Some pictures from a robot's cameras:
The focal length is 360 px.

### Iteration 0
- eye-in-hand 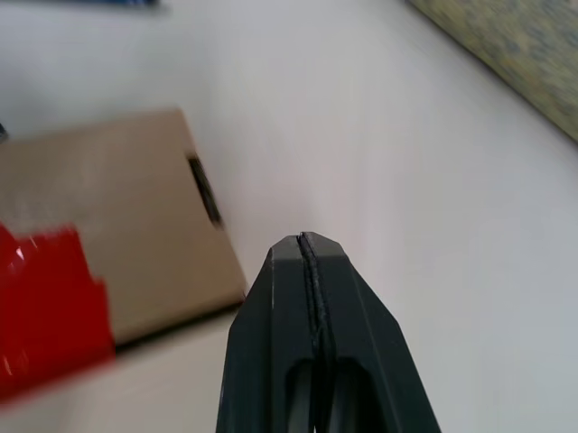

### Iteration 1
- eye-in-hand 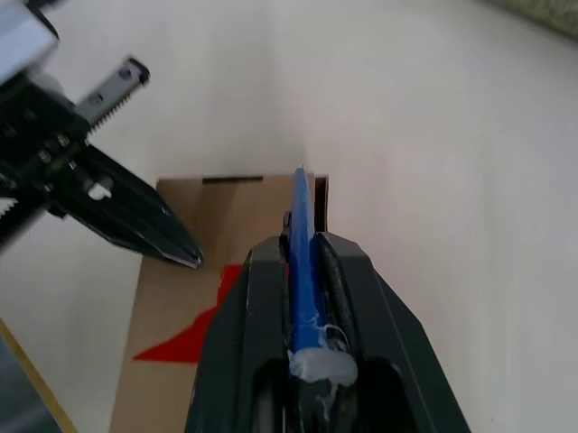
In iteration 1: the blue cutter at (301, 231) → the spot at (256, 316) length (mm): 30
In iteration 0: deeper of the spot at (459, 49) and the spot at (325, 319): spot at (459, 49)
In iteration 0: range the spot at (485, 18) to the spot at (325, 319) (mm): 303
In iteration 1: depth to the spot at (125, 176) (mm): 164
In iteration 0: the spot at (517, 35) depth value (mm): 260
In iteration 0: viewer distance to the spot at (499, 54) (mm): 270
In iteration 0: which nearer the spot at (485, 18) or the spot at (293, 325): spot at (293, 325)
